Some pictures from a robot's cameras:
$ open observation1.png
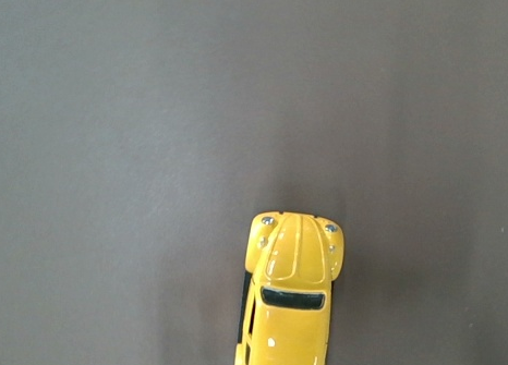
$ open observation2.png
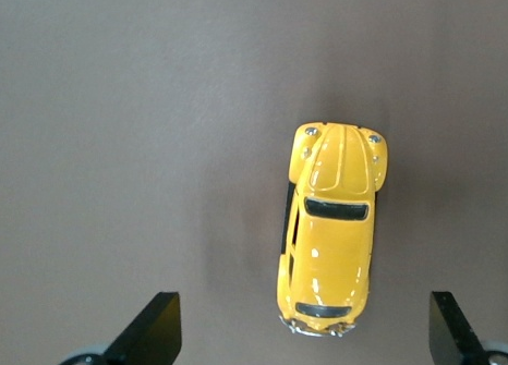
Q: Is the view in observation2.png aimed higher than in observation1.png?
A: no
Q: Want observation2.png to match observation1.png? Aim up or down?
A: up
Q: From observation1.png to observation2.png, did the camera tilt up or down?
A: down
